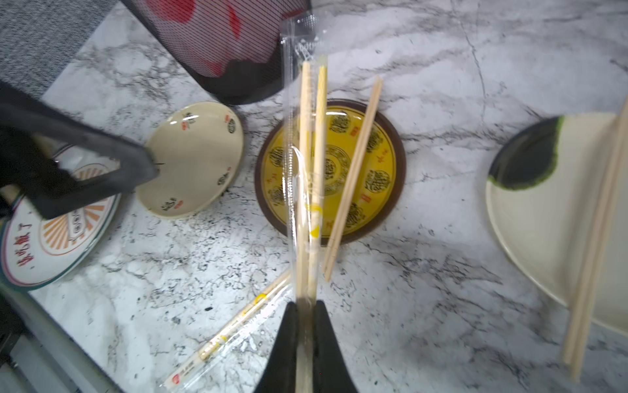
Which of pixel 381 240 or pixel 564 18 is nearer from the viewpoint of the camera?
pixel 381 240

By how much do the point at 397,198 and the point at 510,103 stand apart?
0.154m

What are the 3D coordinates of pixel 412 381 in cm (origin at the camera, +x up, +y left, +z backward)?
(-13.2, -7.9, -16.4)

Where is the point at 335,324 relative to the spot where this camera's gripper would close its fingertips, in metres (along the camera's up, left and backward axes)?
(-0.056, -0.025, -0.093)

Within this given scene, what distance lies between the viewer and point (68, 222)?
30.6cm

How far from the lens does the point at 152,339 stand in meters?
0.223

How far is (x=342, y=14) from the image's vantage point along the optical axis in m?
0.327

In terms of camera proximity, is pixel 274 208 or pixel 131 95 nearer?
pixel 274 208

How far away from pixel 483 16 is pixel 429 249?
0.912ft

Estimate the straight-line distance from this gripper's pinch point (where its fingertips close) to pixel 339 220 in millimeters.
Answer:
104

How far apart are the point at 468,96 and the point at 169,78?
444 millimetres

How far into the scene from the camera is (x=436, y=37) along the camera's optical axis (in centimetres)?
27.1

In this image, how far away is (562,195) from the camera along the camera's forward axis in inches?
6.98

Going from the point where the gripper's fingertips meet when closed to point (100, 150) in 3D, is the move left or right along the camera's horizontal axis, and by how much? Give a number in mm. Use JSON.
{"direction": "left", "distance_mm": 98}

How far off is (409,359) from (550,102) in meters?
0.258

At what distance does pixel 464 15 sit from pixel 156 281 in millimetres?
473

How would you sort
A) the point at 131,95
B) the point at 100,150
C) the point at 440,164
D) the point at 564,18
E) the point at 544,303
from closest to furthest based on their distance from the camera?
1. the point at 100,150
2. the point at 544,303
3. the point at 440,164
4. the point at 564,18
5. the point at 131,95

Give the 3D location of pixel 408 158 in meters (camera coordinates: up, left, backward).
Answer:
(0.031, -0.105, -0.226)

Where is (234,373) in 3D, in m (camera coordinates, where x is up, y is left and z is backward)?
(-0.150, 0.063, -0.194)

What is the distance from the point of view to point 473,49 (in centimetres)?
25.3

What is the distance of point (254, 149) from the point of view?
0.277 metres

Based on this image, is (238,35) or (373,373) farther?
(238,35)

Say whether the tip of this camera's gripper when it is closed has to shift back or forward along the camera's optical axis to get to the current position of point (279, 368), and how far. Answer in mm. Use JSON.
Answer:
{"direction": "back", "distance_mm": 33}

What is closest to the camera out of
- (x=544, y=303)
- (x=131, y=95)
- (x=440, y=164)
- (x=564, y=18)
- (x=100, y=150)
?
(x=100, y=150)

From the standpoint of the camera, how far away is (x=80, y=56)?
0.496 meters

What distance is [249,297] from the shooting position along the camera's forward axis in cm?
21.4

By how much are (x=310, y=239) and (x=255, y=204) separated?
0.168m
